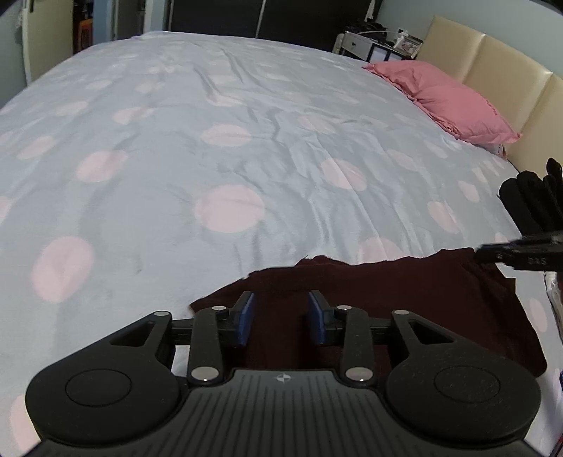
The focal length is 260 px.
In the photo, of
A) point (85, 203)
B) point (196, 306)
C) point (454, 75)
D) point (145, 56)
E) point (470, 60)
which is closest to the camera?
point (196, 306)

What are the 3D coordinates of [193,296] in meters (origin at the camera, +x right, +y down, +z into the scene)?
(-0.073, 0.049, 0.199)

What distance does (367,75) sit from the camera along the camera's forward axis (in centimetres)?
94.8

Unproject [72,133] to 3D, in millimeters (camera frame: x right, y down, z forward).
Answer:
(-344, -166, 300)

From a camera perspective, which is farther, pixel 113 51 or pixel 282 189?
pixel 113 51

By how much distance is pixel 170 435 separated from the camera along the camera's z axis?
38mm

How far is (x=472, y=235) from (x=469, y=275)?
14.7cm

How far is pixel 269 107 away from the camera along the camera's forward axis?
45.9cm

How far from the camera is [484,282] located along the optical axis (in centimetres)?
25.1

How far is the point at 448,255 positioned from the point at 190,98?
498mm

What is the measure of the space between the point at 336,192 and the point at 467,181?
1.303 feet

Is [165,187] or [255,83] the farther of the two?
[255,83]

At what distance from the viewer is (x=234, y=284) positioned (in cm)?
20.5

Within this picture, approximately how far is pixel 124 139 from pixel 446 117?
96.2 centimetres

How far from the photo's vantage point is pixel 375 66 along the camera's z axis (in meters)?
1.059

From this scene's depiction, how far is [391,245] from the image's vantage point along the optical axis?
29.1 cm

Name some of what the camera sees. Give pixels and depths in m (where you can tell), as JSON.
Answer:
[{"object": "garment", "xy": [404, 298], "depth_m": 0.224}, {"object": "headboard", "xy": [492, 63]}, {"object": "pillow", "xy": [447, 101], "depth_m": 0.764}, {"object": "bed cover", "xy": [229, 158], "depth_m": 0.325}]

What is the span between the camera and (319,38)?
1.765 metres
